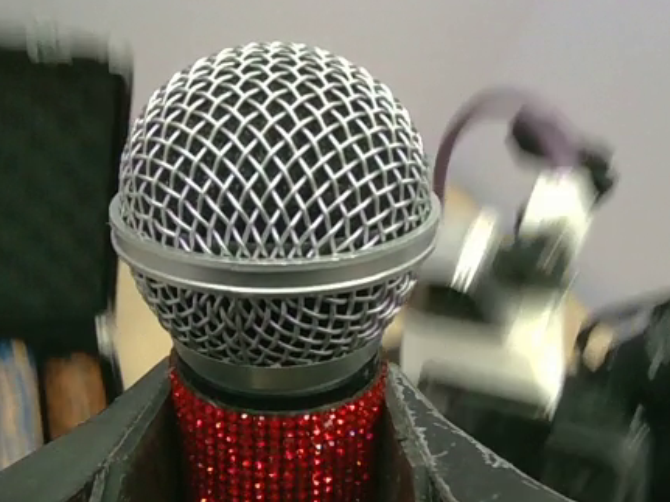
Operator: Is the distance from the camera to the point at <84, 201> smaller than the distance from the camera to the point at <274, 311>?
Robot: no
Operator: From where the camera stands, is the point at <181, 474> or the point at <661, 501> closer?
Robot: the point at <181, 474>
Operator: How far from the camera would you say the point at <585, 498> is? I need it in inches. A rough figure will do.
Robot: around 8 in
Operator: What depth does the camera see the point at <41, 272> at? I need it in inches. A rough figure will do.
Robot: around 19 in
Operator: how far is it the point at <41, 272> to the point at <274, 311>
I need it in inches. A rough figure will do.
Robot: around 17 in
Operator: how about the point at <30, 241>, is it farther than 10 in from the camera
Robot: yes
